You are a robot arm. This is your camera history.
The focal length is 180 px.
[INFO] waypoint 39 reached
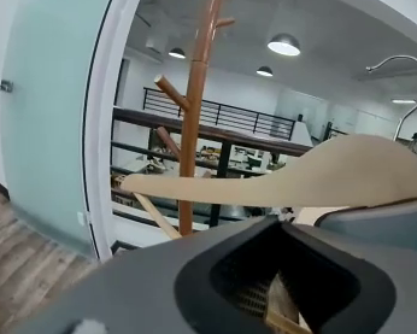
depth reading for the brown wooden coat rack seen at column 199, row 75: 0.3 m
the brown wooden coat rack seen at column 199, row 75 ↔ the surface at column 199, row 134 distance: 0.8 m
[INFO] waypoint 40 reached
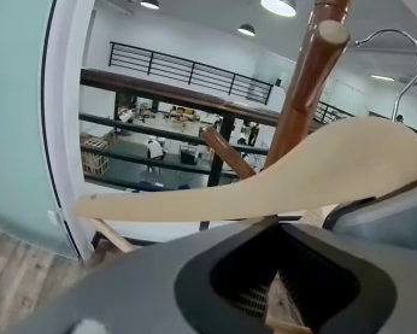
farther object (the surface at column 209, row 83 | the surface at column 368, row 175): The surface at column 209, row 83
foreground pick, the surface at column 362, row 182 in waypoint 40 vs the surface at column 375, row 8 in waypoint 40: The surface at column 362, row 182 in waypoint 40
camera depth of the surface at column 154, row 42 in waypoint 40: 5.7 m
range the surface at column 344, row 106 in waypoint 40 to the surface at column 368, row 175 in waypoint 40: 7.9 m
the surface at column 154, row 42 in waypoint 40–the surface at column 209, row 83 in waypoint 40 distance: 2.4 m
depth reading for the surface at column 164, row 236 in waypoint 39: 1.5 m
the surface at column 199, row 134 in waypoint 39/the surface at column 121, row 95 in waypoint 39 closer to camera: The surface at column 199, row 134 in waypoint 39
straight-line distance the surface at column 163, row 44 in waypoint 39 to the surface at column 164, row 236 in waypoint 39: 4.4 m
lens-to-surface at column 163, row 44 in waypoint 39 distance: 4.1 m
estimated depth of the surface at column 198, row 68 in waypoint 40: 6.2 m
